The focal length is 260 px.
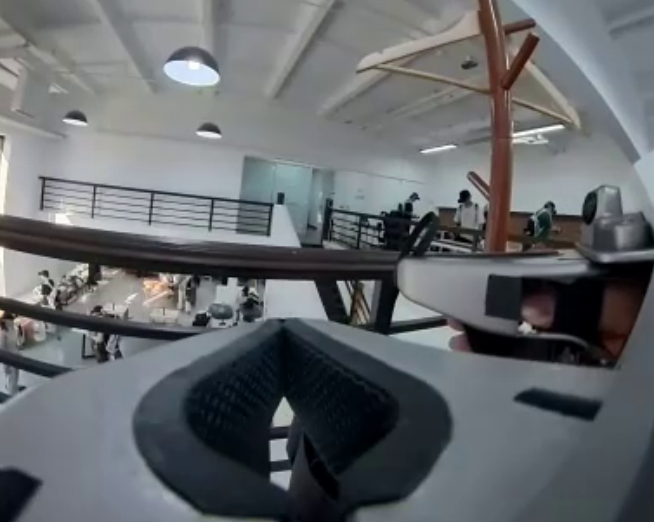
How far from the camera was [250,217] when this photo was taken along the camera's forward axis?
21.735 feet

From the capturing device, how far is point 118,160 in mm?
4873

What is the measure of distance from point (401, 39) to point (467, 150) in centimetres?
437.0

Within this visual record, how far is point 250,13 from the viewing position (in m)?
2.672

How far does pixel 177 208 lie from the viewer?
587.3 centimetres

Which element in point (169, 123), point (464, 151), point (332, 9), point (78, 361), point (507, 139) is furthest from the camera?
point (464, 151)

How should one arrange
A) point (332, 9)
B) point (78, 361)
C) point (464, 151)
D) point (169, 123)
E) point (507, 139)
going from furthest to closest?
1. point (464, 151)
2. point (169, 123)
3. point (78, 361)
4. point (332, 9)
5. point (507, 139)

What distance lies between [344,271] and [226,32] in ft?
15.676

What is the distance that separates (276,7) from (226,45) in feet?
4.882

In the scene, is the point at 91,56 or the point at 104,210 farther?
the point at 104,210

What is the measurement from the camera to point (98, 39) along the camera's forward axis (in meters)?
2.341

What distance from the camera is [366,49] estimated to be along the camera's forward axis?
3720 mm

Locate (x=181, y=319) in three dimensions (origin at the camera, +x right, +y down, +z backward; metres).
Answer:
(-3.407, 1.557, -5.803)

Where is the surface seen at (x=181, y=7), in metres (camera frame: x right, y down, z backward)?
(-2.009, -3.588, -2.255)

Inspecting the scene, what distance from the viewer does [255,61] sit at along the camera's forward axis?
4134mm

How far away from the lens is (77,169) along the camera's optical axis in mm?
4481

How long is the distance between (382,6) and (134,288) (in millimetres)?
7837

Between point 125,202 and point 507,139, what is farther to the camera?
point 125,202

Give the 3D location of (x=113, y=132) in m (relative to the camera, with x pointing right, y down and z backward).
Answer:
(-5.200, -2.938, -4.560)

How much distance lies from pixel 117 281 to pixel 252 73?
6.162 metres

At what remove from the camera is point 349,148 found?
6806mm

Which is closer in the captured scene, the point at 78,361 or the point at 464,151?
the point at 78,361

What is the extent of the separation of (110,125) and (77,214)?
2558 millimetres
